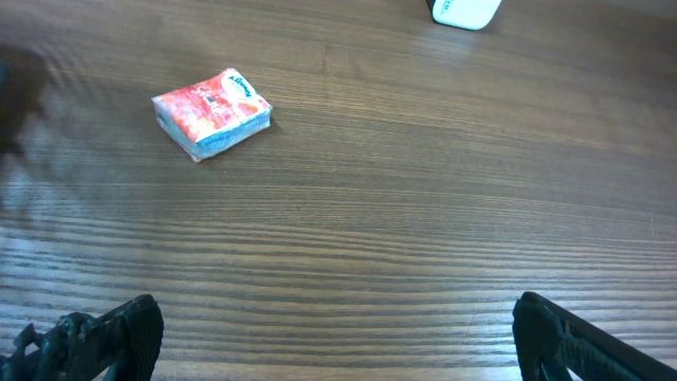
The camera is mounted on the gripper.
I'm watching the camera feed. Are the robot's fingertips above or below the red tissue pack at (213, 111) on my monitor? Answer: below
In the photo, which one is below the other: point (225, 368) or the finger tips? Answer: point (225, 368)
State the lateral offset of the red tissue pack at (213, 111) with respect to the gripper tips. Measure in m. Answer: 0.093 m left
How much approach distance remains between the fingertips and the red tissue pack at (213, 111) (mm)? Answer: about 181 mm
